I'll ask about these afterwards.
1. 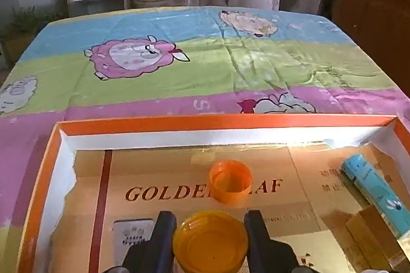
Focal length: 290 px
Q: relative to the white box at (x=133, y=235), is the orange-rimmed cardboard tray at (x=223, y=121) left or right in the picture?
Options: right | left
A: right
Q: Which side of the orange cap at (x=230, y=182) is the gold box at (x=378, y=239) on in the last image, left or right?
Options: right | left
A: right
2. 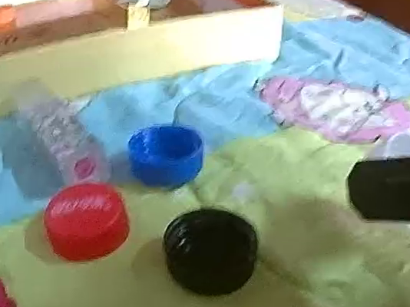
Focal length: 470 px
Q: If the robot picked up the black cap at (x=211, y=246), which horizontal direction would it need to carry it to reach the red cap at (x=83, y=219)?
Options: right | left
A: left
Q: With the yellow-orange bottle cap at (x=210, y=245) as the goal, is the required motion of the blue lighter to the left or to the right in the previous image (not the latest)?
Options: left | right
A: left
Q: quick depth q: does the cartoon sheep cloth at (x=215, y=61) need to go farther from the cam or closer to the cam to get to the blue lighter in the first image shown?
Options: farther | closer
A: closer
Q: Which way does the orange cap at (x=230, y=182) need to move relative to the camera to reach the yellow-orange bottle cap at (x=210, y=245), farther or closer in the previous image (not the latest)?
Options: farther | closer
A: closer
